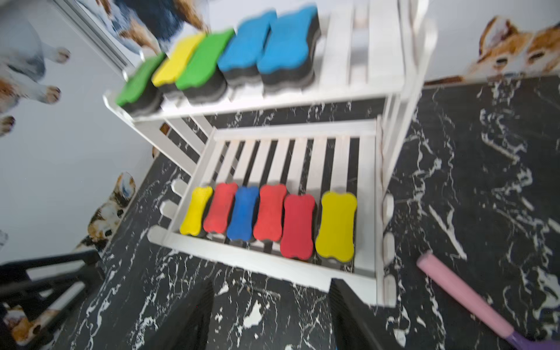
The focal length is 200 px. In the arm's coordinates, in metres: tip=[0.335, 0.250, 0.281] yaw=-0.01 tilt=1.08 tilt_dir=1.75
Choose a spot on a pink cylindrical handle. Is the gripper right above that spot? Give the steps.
Pink cylindrical handle: at (428, 263)
Spot straight below the gripper: (332, 309)
Offset right in the image ≈ 0.141 m
Offset up in the image ≈ 0.049 m
Image right, in the arm's axes = (cos(yaw), sin(yaw)) = (cos(-0.01), sin(-0.01)) = (1.000, -0.010)
Image up, in the arm's axes = (-sin(yaw), cos(yaw)) = (0.010, 1.000)
Move = offset right * image right + offset up * image up = 0.141 * (1.000, -0.010) + 0.049 * (0.010, 1.000) = (0.141, 0.048) m
Goal = tip + move = (0.335, 0.250) + (0.141, 0.048) = (0.476, 0.298) m
Length of the move = sqrt(0.141^2 + 0.048^2) = 0.149 m
Lined up (within 0.02 m)? 0.149 >= 0.02, so no
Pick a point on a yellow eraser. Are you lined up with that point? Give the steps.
Yellow eraser: at (333, 242)
Spot straight below the gripper: (332, 309)
Offset right in the image ≈ 0.022 m
Offset up in the image ≈ 0.051 m
Image right, in the arm's axes = (cos(yaw), sin(yaw)) = (cos(-0.01), sin(-0.01)) = (1.000, -0.010)
Image up, in the arm's axes = (-sin(yaw), cos(yaw)) = (0.010, 1.000)
Move = offset right * image right + offset up * image up = 0.022 * (1.000, -0.010) + 0.051 * (0.010, 1.000) = (0.023, 0.051) m
Goal = tip + move = (0.335, 0.250) + (0.023, 0.051) = (0.358, 0.301) m
Length of the move = sqrt(0.023^2 + 0.051^2) = 0.056 m
Lined up (within 0.02 m)? 0.056 >= 0.02, so no
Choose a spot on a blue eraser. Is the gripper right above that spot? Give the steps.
Blue eraser: at (240, 229)
Spot straight below the gripper: (332, 309)
Offset right in the image ≈ -0.089 m
Offset up in the image ≈ 0.077 m
Image right, in the arm's axes = (cos(yaw), sin(yaw)) = (cos(-0.01), sin(-0.01)) = (1.000, -0.010)
Image up, in the arm's axes = (-sin(yaw), cos(yaw)) = (0.010, 1.000)
Move = offset right * image right + offset up * image up = -0.089 * (1.000, -0.010) + 0.077 * (0.010, 1.000) = (-0.088, 0.078) m
Goal = tip + move = (0.335, 0.250) + (-0.088, 0.078) = (0.247, 0.328) m
Length of the move = sqrt((-0.088)^2 + 0.078^2) = 0.118 m
Lined up (within 0.02 m)? 0.118 >= 0.02, so no
